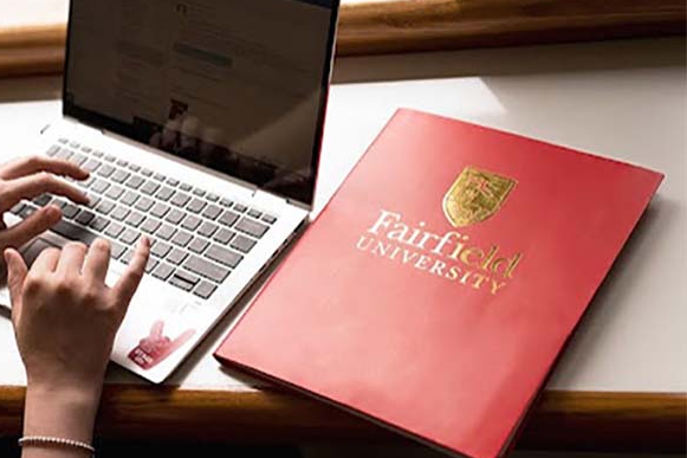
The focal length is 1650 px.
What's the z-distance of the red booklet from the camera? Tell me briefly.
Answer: The depth of the red booklet is 1.4 metres.
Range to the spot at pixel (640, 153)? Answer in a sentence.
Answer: From the viewpoint of this photo, the spot at pixel (640, 153) is 1.5 metres away.
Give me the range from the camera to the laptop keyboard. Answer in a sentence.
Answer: The estimated depth of the laptop keyboard from the camera is 1.5 metres.
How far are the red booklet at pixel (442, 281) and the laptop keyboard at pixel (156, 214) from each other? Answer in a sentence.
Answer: A string stretched from the red booklet at pixel (442, 281) to the laptop keyboard at pixel (156, 214) would measure 0.3 metres.
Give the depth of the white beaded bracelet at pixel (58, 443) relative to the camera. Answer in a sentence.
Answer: Along the camera's viewing axis, the white beaded bracelet at pixel (58, 443) is 1.3 metres out.
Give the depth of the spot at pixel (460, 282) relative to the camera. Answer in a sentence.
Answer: Judging by eye, the spot at pixel (460, 282) is 1.4 metres from the camera.
